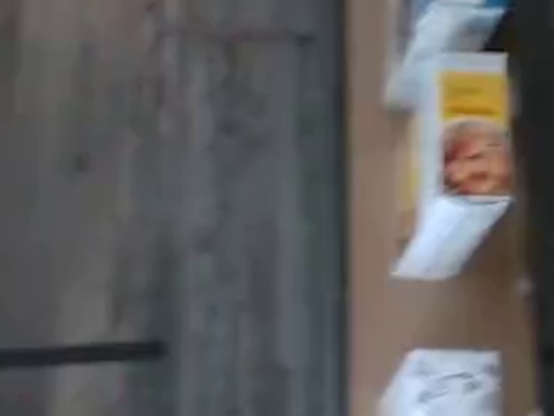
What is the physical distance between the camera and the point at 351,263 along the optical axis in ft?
3.399

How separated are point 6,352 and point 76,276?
3.79 inches

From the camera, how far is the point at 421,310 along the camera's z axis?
3.335 ft

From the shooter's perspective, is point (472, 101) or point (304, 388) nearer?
point (472, 101)

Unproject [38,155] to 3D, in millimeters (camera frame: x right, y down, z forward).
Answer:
(-244, -54, 1142)

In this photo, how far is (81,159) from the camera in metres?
1.141

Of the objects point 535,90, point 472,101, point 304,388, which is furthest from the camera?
point 304,388

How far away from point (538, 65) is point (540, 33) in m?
0.013

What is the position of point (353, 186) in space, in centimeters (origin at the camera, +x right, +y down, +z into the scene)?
(7.5, -2.1, 106.5)

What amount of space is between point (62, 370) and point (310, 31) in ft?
1.492

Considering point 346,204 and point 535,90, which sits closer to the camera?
point 535,90

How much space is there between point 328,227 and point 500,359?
0.765ft

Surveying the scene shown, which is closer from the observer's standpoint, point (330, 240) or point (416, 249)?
point (416, 249)

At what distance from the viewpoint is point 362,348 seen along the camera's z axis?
100.1cm

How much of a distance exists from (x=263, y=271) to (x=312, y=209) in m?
0.085

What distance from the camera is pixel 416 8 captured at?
3.159 feet

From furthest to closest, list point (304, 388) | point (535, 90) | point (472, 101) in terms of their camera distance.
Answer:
point (304, 388)
point (472, 101)
point (535, 90)

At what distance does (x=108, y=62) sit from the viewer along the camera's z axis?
1.189 m

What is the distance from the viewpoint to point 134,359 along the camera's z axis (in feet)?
3.488

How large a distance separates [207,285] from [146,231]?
0.085 metres

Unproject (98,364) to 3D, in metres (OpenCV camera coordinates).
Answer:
(-0.170, 0.150, 1.061)

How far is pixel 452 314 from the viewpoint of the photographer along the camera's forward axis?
1016 mm

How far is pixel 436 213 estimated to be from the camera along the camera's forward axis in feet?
2.829
